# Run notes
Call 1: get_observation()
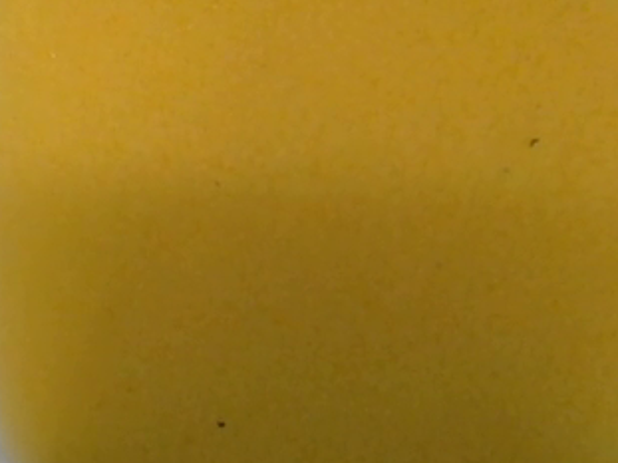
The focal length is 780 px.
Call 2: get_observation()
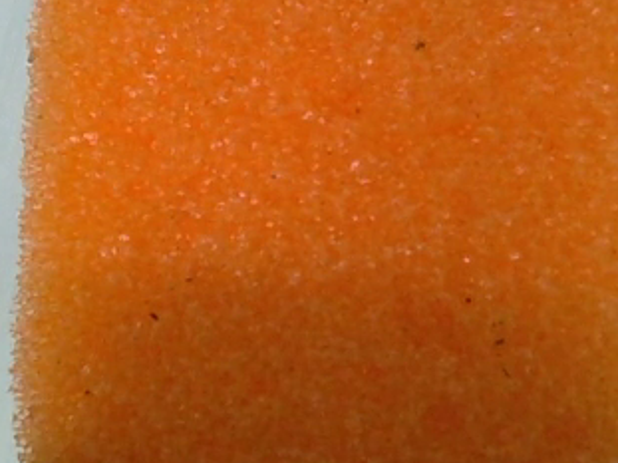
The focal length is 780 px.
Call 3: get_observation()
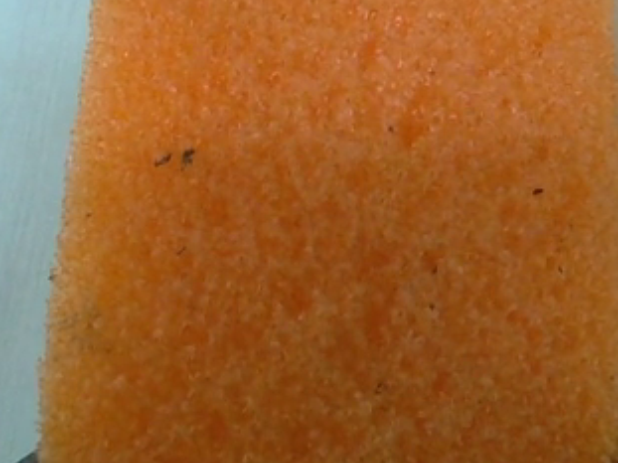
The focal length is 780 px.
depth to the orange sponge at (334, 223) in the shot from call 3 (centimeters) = 9
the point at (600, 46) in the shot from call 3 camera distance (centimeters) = 9
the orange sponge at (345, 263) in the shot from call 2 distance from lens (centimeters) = 7
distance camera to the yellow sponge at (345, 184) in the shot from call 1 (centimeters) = 7
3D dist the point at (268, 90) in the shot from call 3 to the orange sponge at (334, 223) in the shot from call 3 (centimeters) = 2
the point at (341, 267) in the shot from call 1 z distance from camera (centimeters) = 7
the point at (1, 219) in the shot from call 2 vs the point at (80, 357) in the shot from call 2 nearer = point at (80, 357) in the shot from call 2
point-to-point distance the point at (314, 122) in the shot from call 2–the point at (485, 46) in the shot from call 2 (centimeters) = 2
